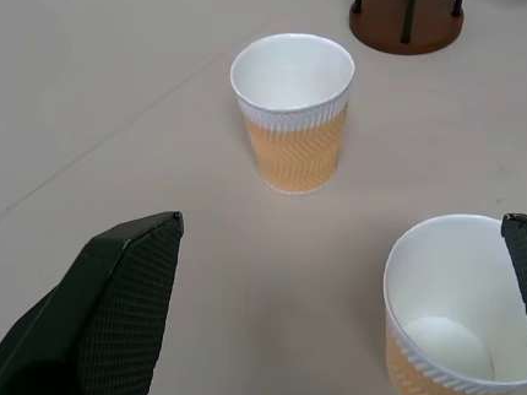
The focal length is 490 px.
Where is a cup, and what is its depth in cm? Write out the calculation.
Location: (288, 79)
Edges: (272, 186), (298, 34)
Span in pixels = sqrt((298 - 272)^2 + (186 - 34)^2) = 154 px
Real span: about 9.7 cm
Distance from the camera = focal length * real span / span in pixels = 490 * 9.7 / 154 = 30.9 cm
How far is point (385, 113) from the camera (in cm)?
36.9
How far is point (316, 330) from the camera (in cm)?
26.5
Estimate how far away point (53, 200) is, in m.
0.345
